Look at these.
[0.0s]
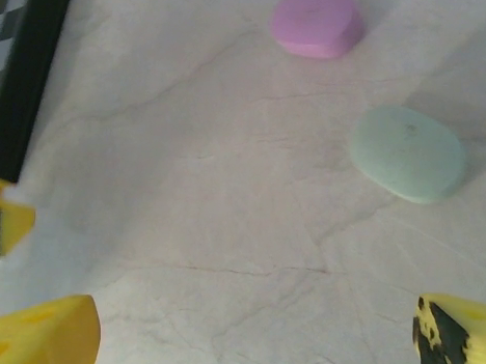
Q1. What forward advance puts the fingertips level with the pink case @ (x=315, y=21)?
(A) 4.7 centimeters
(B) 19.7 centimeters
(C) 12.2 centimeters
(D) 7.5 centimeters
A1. (B) 19.7 centimeters

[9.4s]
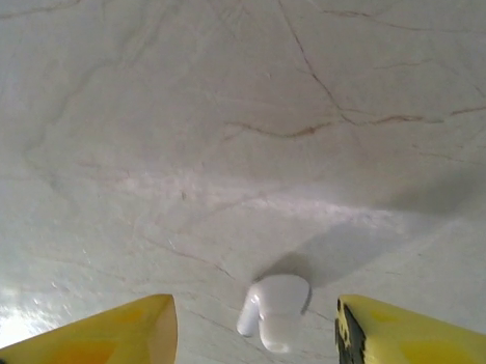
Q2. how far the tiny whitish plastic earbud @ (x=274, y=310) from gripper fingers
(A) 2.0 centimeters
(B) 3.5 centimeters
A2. (B) 3.5 centimeters

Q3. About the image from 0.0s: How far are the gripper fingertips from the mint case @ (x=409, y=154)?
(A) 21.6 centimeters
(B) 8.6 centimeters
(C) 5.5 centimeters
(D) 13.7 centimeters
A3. (D) 13.7 centimeters

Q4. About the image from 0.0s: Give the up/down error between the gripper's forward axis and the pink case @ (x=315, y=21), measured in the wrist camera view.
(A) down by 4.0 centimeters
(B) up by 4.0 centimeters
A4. (B) up by 4.0 centimeters

